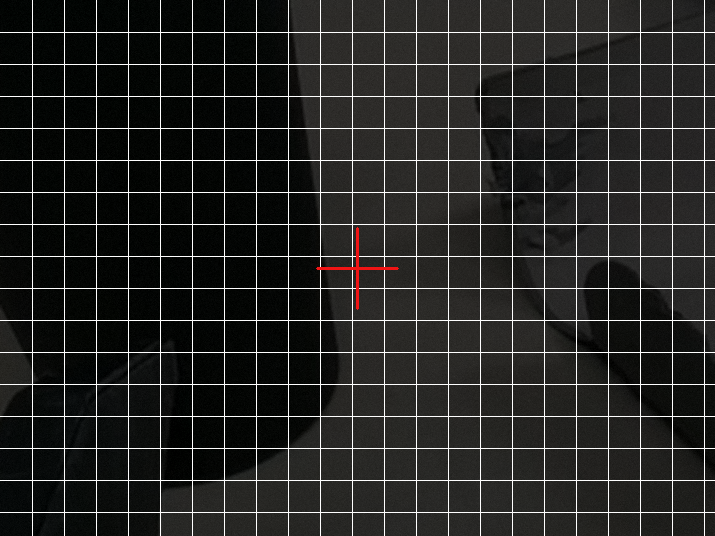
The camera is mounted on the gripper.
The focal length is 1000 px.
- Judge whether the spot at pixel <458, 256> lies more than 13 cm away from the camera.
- yes
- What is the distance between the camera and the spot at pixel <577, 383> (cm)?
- 19.4 cm from the camera.
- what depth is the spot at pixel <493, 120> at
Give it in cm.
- 21.2 cm.
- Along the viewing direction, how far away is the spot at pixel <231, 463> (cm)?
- It's 19.0 cm away.
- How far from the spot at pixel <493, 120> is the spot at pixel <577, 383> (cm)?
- ~5.8 cm
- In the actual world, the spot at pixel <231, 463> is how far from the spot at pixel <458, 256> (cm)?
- The distance is about 8.0 cm.
